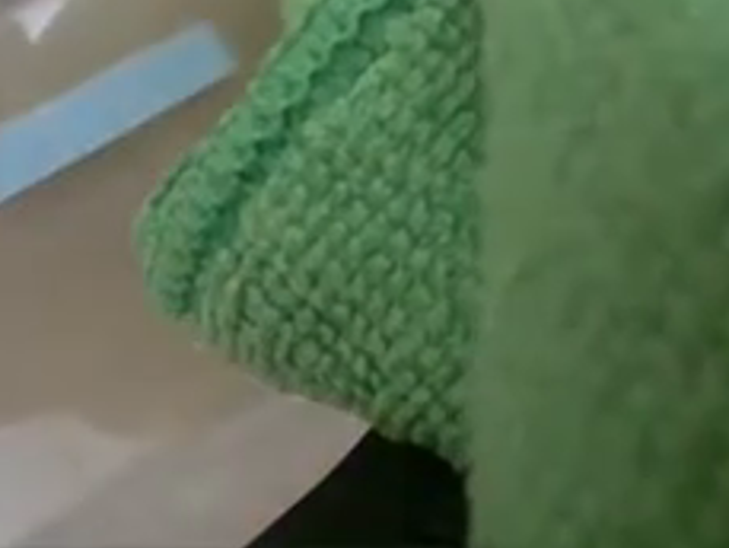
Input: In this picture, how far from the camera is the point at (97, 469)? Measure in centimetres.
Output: Approximately 15.7 centimetres.
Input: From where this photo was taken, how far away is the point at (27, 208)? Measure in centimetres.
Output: Roughly 14.7 centimetres from the viewpoint.
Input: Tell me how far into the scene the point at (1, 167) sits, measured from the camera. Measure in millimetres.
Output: It's roughly 145 millimetres from the lens.
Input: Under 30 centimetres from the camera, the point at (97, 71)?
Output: yep
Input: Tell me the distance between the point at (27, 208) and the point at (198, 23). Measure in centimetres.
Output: About 3.6 centimetres apart.
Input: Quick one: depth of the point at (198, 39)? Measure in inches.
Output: It's about 6.0 inches away.
